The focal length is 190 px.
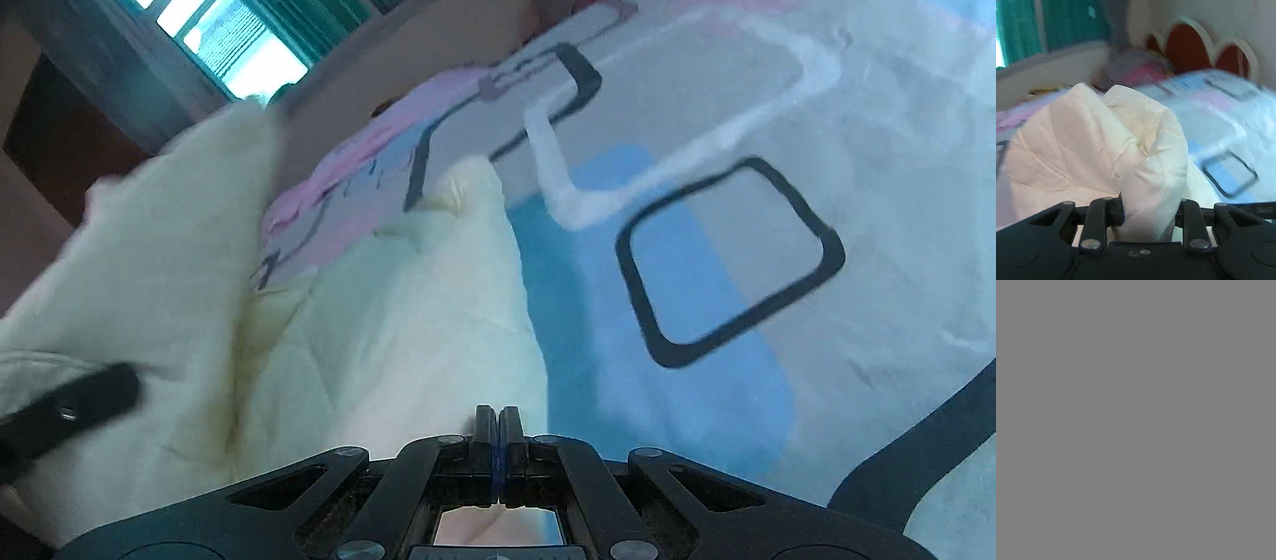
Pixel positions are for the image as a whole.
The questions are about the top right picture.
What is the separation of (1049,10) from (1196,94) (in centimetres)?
175.0

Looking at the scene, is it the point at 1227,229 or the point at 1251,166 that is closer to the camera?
the point at 1227,229

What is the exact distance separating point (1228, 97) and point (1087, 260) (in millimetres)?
734

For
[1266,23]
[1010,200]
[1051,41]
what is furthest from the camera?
[1051,41]

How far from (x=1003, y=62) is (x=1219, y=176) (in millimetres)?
2348

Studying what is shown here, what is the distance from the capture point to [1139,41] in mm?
1900

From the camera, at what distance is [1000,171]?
0.42 meters

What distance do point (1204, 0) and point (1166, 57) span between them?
27.67 inches

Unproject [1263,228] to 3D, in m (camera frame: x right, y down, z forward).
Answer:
(0.054, 0.037, 0.058)

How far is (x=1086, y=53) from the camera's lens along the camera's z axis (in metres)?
1.78

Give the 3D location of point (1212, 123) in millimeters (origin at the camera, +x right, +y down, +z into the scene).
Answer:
(221, -49, 500)

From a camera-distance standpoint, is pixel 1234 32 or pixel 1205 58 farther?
pixel 1205 58

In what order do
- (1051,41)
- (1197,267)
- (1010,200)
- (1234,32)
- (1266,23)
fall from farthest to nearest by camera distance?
(1051,41), (1234,32), (1266,23), (1010,200), (1197,267)

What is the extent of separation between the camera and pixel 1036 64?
5.178ft

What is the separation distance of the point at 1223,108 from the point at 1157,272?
62.6 centimetres

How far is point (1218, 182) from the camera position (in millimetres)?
335

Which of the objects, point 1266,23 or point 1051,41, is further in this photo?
point 1051,41

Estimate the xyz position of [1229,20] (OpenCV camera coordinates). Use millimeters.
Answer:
(627, -841, 963)

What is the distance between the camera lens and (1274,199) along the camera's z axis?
0.894 feet

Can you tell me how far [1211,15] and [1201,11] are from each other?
10.9 centimetres

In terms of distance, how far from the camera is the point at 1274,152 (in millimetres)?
376

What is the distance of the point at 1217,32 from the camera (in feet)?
3.62

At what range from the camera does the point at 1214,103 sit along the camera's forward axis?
2.026 feet
